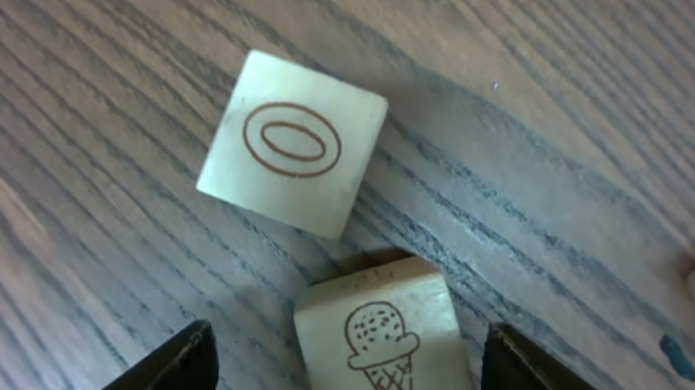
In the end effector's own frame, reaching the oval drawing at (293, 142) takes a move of 10 millimeters left, 38 millimeters up and 14 millimeters forward.
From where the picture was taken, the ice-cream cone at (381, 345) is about 89 millimeters away.
